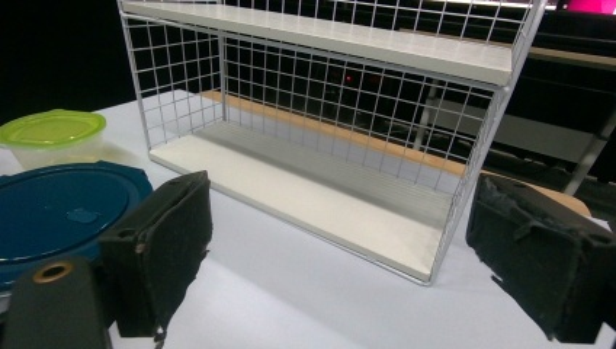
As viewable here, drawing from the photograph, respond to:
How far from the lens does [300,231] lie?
34.4 centimetres

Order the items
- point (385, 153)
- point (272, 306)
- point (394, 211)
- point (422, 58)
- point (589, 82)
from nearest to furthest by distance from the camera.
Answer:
point (422, 58) → point (272, 306) → point (394, 211) → point (385, 153) → point (589, 82)

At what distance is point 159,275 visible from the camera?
7.1 cm

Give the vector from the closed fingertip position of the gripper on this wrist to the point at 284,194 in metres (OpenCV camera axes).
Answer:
(-0.037, 0.017, 0.269)

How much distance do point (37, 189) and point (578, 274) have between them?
34.0 cm

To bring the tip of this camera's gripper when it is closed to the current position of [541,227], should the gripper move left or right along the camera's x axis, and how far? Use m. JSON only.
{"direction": "right", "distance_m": 0.040}

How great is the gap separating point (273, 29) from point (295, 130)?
30.3cm

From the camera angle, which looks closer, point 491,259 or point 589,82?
point 491,259

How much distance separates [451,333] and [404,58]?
219 mm

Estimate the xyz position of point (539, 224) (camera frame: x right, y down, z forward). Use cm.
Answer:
(4.9, 1.1, 6.6)

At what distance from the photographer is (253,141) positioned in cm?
49.5

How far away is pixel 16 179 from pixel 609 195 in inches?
96.29

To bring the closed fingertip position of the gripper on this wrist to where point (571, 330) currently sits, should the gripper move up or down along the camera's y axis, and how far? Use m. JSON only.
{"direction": "down", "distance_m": 0.024}

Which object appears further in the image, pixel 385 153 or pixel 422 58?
pixel 385 153

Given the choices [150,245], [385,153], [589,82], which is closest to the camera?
[150,245]

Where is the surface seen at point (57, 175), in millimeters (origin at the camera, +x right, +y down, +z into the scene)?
(-225, 1, 282)

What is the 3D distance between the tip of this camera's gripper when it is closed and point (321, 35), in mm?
183

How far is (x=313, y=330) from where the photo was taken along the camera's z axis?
0.247 m

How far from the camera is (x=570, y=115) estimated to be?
4.888 feet

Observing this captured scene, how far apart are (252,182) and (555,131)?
169.2 cm

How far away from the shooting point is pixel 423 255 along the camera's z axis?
1.024ft

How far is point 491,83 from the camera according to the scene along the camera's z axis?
8.03 inches

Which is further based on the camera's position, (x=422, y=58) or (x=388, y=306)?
(x=388, y=306)

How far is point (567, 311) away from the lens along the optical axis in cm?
6.1

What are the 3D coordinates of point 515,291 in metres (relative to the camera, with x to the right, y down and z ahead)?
(0.049, 0.028, 0.073)

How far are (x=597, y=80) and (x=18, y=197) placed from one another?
196.9 cm

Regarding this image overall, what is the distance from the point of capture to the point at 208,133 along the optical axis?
50.9 cm
